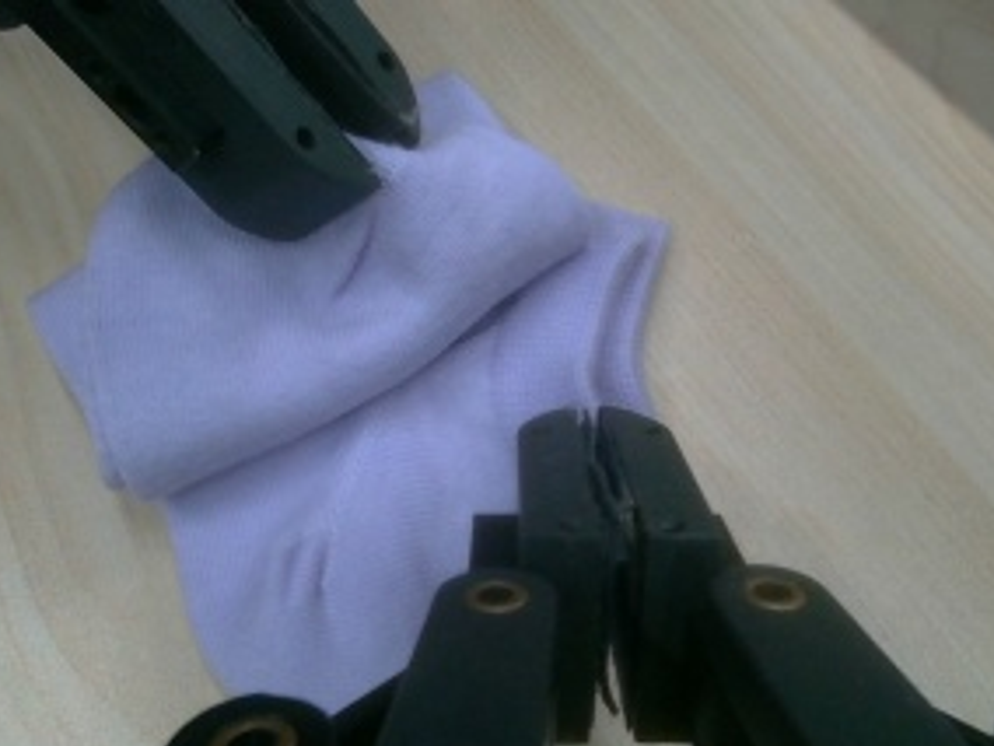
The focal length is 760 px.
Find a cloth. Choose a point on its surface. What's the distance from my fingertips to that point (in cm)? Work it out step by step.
Where the fingertips would meet: pixel (576, 478), depth ≈ 11.2 cm
Cloth: pixel (309, 376), depth ≈ 12.3 cm
Ahead = object depth − fingertip depth = 12.3 − 11.2 = 1.1 cm
Right of the fingertips ≈ -4.2 cm
Down from the fingertips ≈ -1.6 cm
Distance = √(ahead² + right² + down²) = √(1.1² + (-4.2)² + (-1.6)²) = 4.6 cm
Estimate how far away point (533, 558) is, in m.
0.075
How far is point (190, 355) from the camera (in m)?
0.123
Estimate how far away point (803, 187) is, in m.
0.149
